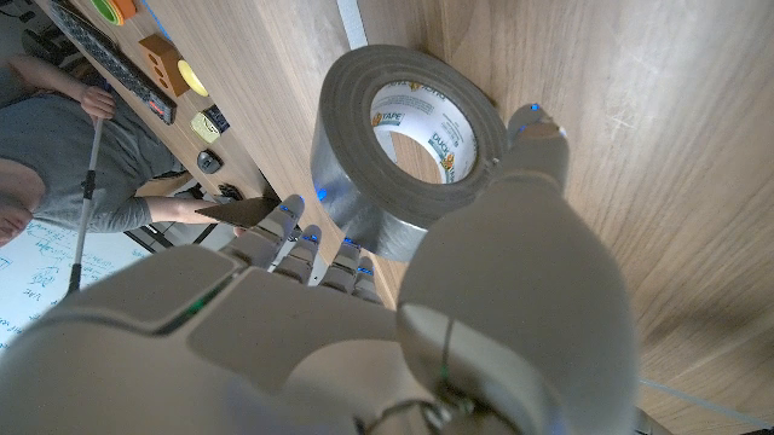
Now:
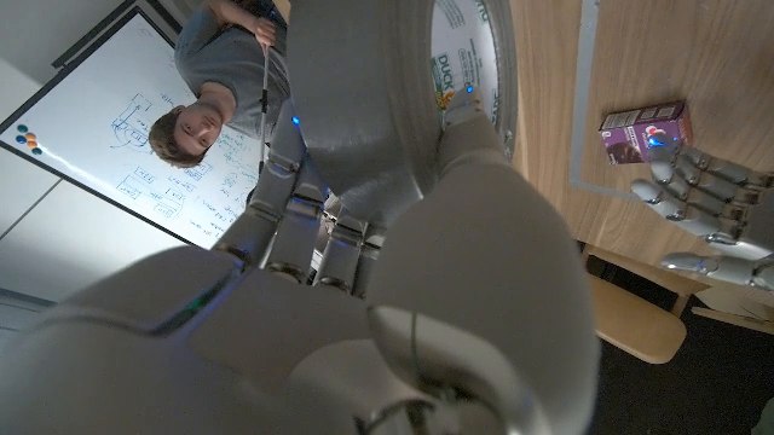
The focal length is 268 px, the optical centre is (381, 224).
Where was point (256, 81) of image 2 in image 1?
[83, 160]
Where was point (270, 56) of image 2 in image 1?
[108, 130]
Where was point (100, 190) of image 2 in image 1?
out of view
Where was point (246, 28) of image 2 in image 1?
[70, 96]
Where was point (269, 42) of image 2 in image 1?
[102, 115]
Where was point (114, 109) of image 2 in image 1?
out of view
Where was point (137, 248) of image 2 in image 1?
out of view
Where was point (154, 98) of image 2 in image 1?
out of view
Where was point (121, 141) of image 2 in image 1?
out of view
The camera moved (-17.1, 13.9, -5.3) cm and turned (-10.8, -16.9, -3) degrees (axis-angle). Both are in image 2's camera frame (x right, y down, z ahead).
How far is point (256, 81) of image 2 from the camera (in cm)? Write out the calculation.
Same point in image 1: (83, 160)
Lens distortion: small, but non-square pixels can throw off triangulation
Depth by eye ≈ 122.4 cm
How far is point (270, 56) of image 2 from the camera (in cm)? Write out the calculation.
Same point in image 1: (108, 130)
Lens distortion: small, but non-square pixels can throw off triangulation
Depth by eye ≈ 120.6 cm
